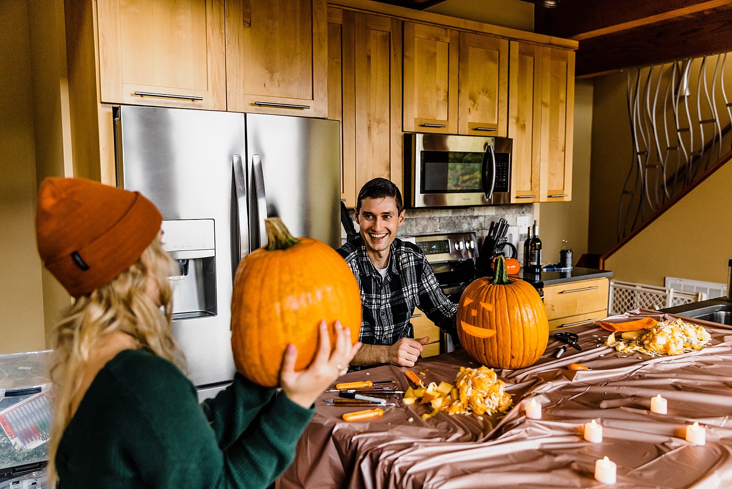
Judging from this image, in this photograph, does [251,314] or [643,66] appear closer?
[251,314]

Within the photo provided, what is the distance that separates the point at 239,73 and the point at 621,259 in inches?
165

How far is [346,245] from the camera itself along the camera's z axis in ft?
7.75

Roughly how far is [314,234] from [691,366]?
1.70 m

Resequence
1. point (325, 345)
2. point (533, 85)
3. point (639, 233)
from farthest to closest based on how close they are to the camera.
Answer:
point (639, 233) > point (533, 85) > point (325, 345)

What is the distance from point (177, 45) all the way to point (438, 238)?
2249 millimetres

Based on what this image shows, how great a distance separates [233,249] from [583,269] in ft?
9.75

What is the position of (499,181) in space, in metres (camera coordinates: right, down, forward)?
(0.99, -0.46, 3.84)

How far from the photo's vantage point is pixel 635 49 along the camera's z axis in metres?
4.49

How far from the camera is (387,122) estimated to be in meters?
3.28

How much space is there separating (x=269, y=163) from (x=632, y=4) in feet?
8.54

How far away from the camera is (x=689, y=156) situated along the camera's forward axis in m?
5.53

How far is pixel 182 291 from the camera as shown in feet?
7.74

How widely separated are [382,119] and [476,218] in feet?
4.34

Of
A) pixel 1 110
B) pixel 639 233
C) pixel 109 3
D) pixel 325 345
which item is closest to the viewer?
pixel 325 345

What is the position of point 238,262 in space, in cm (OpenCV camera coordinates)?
(-61, 9, 246)

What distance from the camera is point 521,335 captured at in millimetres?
1565

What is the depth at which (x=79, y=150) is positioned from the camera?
251 cm

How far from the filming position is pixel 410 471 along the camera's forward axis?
3.40ft

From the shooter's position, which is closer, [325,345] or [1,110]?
[325,345]

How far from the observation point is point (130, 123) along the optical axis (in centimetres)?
213

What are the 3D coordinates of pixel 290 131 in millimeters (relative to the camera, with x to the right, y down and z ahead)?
(-368, -552, 2535)
